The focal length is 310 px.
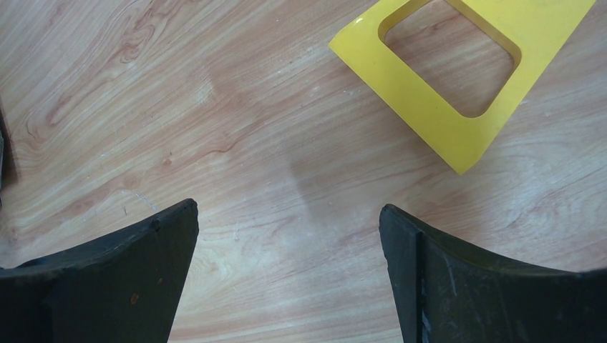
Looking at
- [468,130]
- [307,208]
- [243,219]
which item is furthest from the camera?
[243,219]

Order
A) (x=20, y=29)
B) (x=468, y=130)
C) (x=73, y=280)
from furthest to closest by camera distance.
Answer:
(x=20, y=29), (x=468, y=130), (x=73, y=280)

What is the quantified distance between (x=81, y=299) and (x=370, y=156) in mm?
144

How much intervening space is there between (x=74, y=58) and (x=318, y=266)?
290 mm

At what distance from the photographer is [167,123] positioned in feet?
0.789

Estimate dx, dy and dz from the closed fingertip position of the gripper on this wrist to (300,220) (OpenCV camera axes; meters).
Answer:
(0.006, 0.015, 0.050)

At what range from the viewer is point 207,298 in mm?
240

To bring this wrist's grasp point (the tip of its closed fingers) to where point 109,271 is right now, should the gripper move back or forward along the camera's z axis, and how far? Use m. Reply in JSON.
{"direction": "back", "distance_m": 0.069}

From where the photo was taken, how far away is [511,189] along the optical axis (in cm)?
14.8

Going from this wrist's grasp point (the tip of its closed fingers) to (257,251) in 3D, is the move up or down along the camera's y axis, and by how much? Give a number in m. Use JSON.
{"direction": "down", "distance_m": 0.040}

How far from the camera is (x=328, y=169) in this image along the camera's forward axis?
0.187 metres

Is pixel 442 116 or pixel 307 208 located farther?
pixel 307 208

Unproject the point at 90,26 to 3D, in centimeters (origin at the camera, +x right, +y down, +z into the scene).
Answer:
(-18.6, -12.8, 27.0)

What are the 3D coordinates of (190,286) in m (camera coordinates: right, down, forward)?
(-0.089, 0.095, 0.247)

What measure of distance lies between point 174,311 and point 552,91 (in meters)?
0.189

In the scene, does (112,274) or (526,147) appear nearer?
(112,274)

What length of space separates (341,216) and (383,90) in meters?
0.077

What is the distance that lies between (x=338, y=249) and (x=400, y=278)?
76mm

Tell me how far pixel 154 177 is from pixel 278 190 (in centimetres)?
11.6

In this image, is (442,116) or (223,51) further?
(223,51)

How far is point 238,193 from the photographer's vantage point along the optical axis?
0.715 feet

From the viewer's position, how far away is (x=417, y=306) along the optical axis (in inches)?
3.90

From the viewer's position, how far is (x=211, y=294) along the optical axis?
23.7 cm

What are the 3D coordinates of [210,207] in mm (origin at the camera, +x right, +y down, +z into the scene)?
(-67, 28, 230)

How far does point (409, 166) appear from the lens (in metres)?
0.167

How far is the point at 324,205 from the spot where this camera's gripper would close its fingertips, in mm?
47

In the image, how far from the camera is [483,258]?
7.8 centimetres
